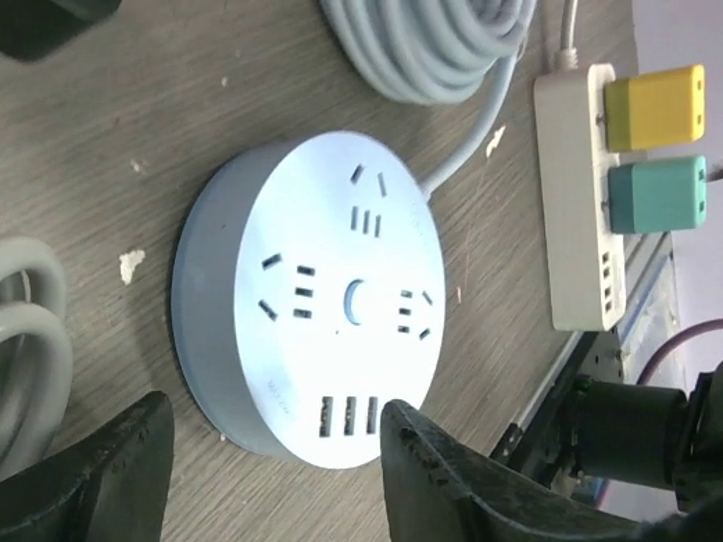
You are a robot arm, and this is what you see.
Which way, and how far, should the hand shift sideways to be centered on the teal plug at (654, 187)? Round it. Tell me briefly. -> 22 cm to the right or so.
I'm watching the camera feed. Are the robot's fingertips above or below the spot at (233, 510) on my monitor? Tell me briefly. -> The robot's fingertips appear above the spot at (233, 510) in the image.
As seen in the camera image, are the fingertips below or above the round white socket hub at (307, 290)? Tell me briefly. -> The fingertips appear below the round white socket hub at (307, 290) in the camera image.
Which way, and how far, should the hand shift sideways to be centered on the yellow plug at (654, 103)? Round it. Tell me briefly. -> 21 cm to the right or so.
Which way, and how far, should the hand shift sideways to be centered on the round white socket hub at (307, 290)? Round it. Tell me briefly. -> 1 cm to the right or so.
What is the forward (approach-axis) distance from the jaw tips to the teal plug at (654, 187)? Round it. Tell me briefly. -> 20 cm along the approach axis.
